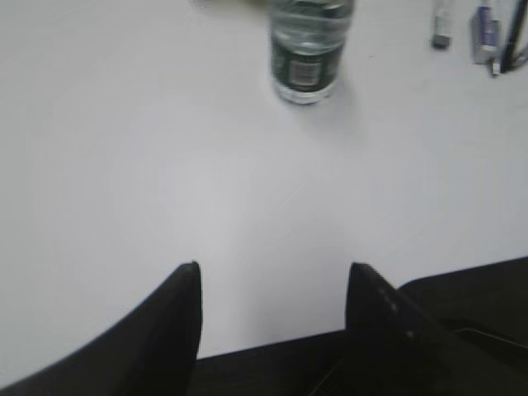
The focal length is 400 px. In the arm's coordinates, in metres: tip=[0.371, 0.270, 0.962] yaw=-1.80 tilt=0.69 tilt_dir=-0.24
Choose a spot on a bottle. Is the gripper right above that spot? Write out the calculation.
Bottle: pixel (308, 29)
Going straight down, the gripper lands at: (266, 310)
Offset right in the image ~ 0.024 m
Offset up in the image ~ 0.171 m
Image right, in the arm's axes = (cos(yaw), sin(yaw)) = (cos(-1.80), sin(-1.80)) = (-0.227, -0.974)
Image up, in the arm's axes = (-sin(yaw), cos(yaw)) = (0.974, -0.227)
Move = offset right * image right + offset up * image up = 0.024 * (-0.227, -0.974) + 0.171 * (0.974, -0.227) = (0.161, -0.062) m
New position = tip + move = (0.371, 0.270) + (0.161, -0.062) = (0.532, 0.208) m
Length of the move = sqrt(0.161**2 + (-0.062)**2) = 0.173 m
Lined up (within 0.02 m)? 0.173 >= 0.02, so no
